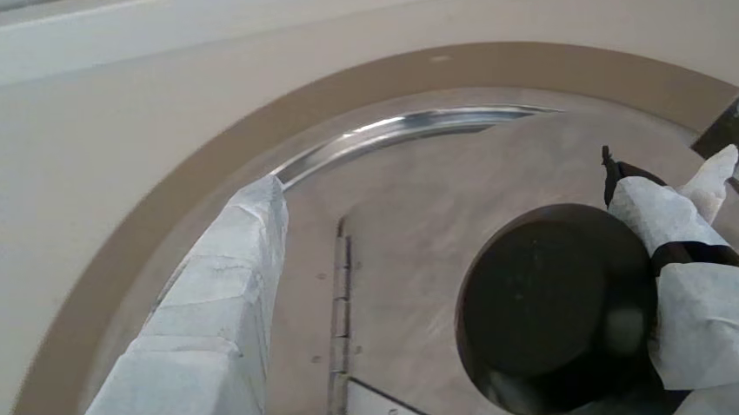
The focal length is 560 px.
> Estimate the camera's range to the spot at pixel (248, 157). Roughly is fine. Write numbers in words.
twenty-three centimetres
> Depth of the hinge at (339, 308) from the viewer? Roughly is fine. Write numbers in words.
nineteen centimetres
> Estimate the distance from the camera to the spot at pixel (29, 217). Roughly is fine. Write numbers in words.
twenty-three centimetres
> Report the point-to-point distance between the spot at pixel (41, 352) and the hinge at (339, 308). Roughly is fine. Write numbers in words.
ten centimetres
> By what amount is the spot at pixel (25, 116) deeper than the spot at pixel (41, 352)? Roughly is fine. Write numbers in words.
eight centimetres
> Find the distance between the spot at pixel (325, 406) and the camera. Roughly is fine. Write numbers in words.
seventeen centimetres
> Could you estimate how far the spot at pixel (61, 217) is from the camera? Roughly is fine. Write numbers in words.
twenty-three centimetres
